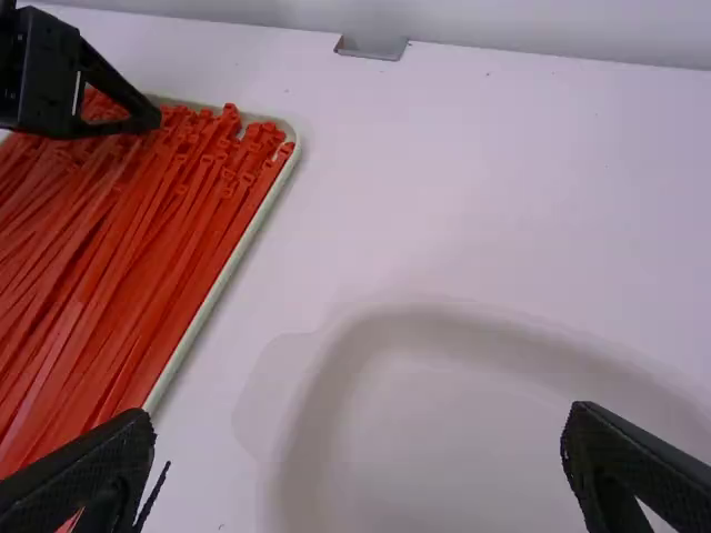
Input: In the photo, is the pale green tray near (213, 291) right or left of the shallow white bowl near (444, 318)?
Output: Left.
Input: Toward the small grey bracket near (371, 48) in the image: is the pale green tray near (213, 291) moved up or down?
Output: Up.
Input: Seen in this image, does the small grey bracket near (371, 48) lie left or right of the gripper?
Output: Right.
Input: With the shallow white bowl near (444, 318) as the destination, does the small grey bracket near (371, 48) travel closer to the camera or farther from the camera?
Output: Closer.
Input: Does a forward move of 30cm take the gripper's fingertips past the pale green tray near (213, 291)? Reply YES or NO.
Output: YES.
